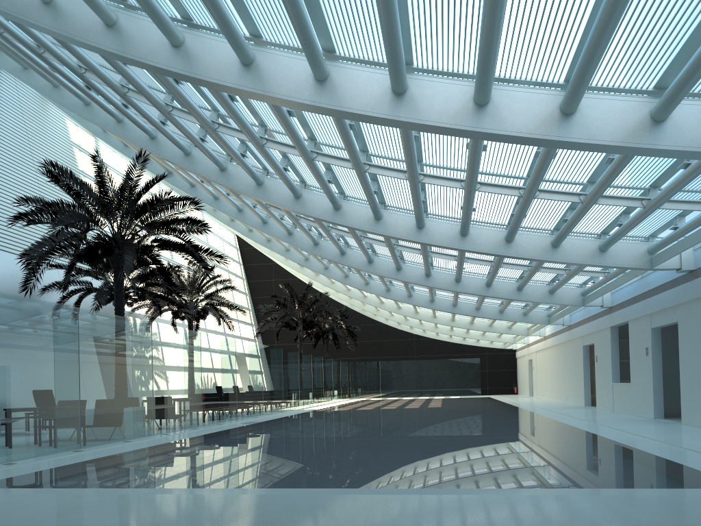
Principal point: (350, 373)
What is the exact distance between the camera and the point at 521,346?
39.2 metres

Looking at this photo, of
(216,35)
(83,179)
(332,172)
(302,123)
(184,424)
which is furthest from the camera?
(83,179)

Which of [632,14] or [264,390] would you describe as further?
[264,390]

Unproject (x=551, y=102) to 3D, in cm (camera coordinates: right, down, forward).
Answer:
(225, -304, 668)

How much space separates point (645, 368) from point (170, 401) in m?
12.1

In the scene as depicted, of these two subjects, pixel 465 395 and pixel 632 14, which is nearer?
pixel 632 14

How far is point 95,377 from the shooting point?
11689 millimetres

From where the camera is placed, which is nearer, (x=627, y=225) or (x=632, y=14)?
(x=632, y=14)

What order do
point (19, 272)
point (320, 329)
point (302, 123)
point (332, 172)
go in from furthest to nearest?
point (320, 329) > point (19, 272) > point (332, 172) > point (302, 123)

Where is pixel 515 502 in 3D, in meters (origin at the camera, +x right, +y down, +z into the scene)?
(1.44, 1.12, 5.23)

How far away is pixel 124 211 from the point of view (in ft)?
42.6

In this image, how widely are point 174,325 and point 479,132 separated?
77.1ft

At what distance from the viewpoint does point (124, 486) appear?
6935 millimetres

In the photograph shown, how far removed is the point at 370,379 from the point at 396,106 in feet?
119

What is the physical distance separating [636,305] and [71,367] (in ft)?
44.9

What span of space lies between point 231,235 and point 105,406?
34896mm

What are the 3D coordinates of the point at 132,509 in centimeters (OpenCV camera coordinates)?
(-196, 122, 535)

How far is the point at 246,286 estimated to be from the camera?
4527cm

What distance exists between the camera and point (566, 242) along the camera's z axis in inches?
494

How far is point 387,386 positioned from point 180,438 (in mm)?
30179

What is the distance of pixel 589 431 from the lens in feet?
40.4

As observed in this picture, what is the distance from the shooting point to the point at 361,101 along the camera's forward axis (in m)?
7.02

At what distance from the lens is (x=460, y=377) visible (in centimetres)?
4198
